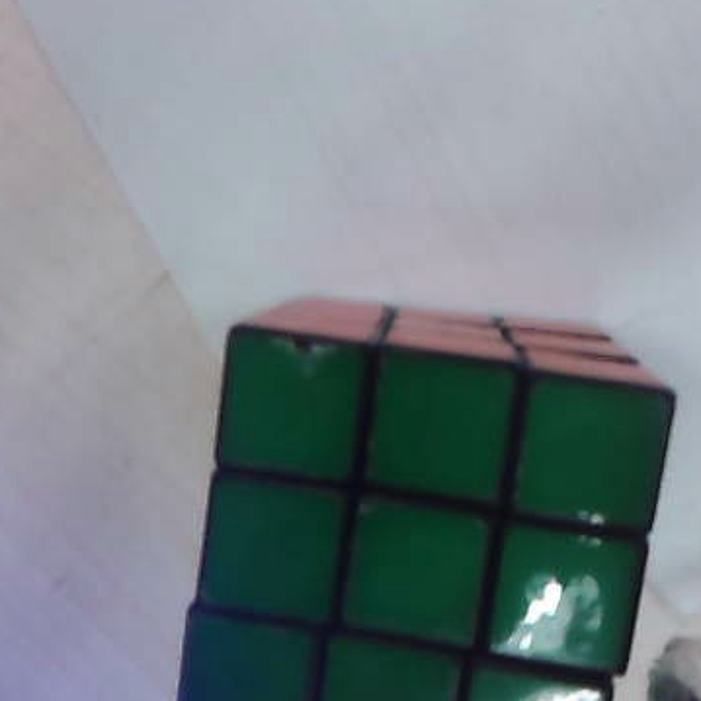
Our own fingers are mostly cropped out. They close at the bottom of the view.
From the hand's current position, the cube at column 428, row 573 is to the right.
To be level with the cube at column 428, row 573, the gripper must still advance 0.9 in.
